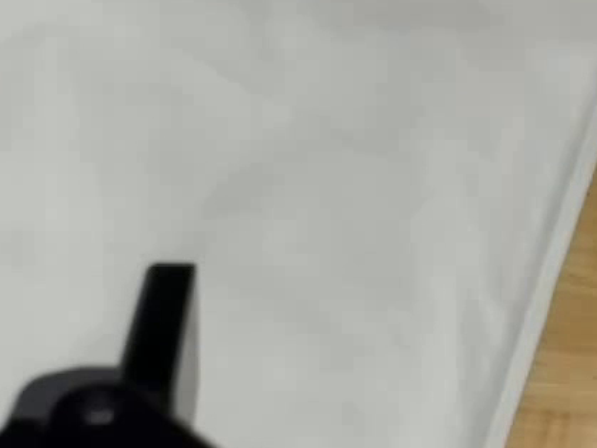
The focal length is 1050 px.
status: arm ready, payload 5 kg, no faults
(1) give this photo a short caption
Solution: white cloth on a wooden surface
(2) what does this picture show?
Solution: a pale, slightly wrinkled cloth covers most of a light wooden surface, with a black gripper part poking in at the bottom left.
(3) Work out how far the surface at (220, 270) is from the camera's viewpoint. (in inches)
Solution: Roughly 15.7 inches.
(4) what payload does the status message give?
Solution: the payload is 5 kg.
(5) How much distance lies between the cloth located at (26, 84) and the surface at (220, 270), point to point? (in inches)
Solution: Roughly 3.9 inches in a straight line.
